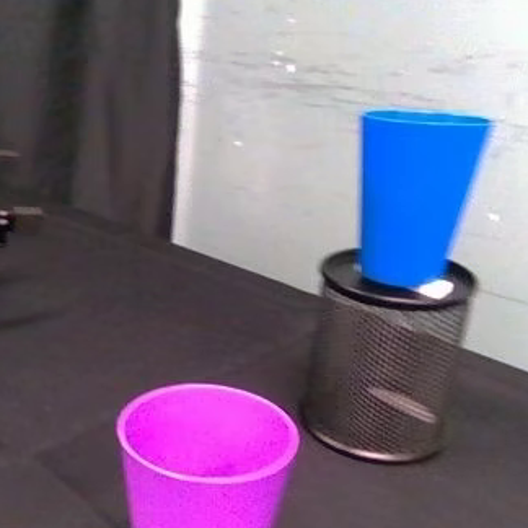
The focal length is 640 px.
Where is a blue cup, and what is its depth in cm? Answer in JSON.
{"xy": [422, 155], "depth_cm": 29.4}
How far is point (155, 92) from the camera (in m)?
0.977
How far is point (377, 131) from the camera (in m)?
0.303
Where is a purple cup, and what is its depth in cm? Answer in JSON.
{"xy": [209, 448], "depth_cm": 26.3}
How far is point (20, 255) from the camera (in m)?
0.658
